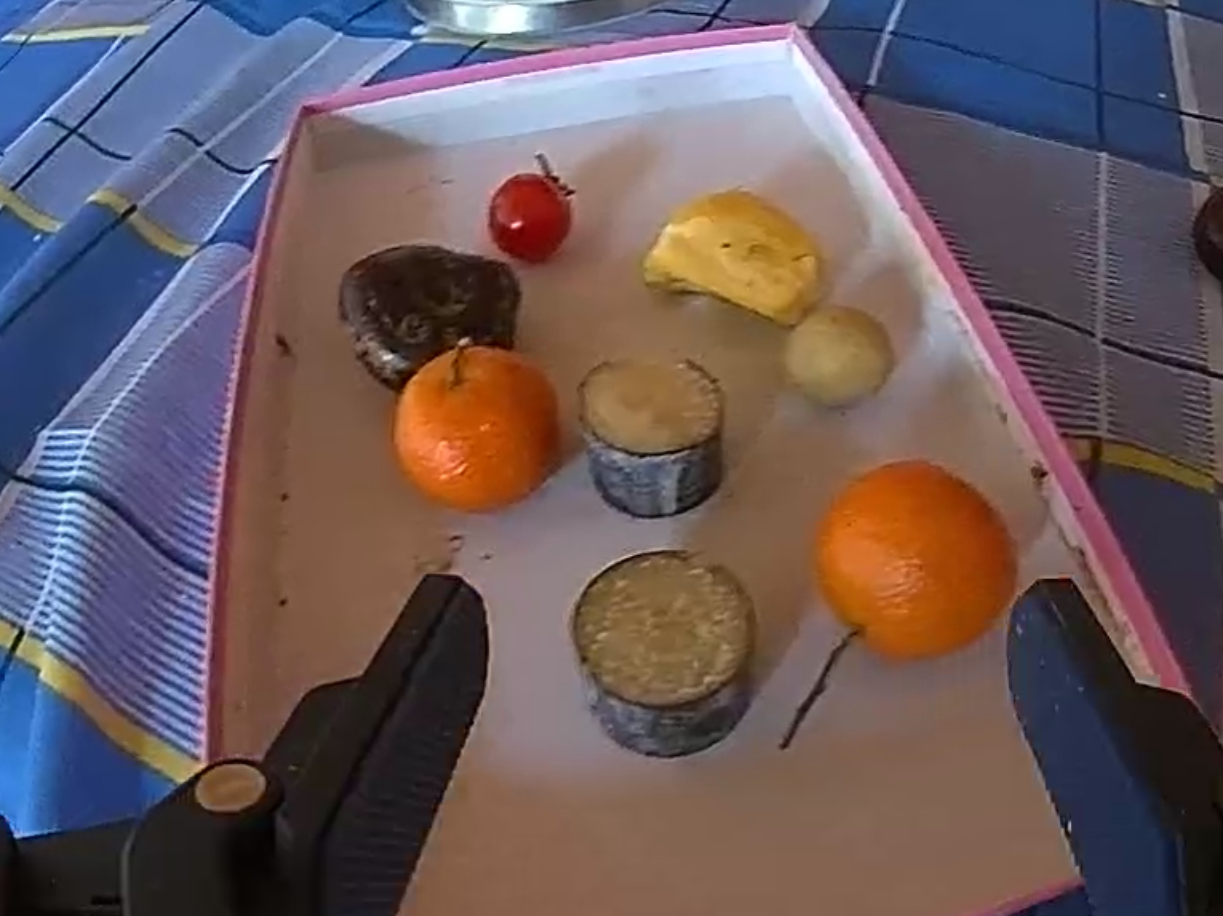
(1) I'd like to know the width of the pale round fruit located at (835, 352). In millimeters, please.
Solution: 25 millimeters.
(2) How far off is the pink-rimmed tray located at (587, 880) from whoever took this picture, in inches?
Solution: 7 inches.
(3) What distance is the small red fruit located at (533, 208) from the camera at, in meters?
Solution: 0.29 meters.
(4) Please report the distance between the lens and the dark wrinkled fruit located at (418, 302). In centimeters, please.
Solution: 24 centimeters.
